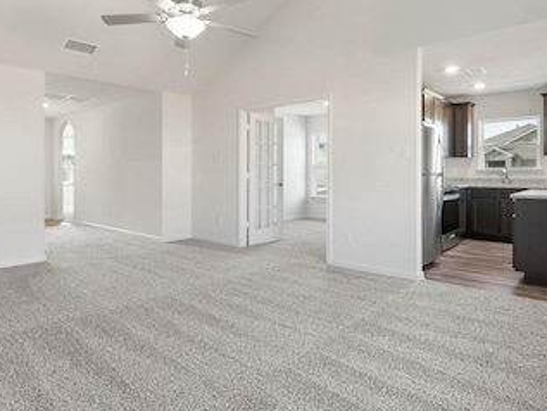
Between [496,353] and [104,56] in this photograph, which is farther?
[104,56]

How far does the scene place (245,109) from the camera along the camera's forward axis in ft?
19.7

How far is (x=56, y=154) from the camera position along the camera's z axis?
9.61m

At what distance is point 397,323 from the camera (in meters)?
3.18

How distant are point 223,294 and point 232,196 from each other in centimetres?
263

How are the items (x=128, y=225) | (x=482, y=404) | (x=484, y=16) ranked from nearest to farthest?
1. (x=482, y=404)
2. (x=484, y=16)
3. (x=128, y=225)

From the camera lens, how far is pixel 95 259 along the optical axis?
17.9ft

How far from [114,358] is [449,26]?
13.1 feet

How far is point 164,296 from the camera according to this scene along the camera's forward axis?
3.88 meters

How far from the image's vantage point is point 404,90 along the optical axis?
4228 millimetres

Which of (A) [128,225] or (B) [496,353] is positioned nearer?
(B) [496,353]

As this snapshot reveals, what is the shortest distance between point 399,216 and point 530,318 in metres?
1.54

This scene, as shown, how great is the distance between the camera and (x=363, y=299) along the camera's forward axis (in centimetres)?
375

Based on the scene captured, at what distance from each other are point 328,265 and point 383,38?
2.68m

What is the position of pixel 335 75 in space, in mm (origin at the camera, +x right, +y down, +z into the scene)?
(759, -1597, 4797)

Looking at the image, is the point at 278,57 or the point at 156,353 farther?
the point at 278,57

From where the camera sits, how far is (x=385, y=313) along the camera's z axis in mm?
3405

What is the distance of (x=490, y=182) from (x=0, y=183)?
7.28 meters

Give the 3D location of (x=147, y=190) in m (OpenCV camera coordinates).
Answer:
(-2.12, -0.29, 6.94)

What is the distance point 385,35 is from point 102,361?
3.98m

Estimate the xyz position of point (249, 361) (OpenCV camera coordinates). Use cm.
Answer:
(-14, 94, 258)

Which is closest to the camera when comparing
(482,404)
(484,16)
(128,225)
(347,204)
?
(482,404)

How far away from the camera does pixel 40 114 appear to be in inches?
206
